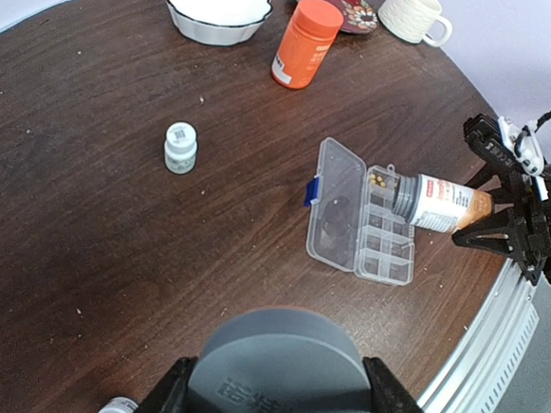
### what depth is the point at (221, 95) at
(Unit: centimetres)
34.8 centimetres from the camera.

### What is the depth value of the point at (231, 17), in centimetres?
Approximately 38.9 centimetres.

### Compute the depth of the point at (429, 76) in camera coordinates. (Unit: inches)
About 19.2 inches.

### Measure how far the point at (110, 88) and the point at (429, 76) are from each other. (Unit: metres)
Around 0.500 metres.

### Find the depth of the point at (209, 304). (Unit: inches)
Roughly 10.5 inches.

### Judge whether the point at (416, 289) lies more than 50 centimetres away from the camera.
no

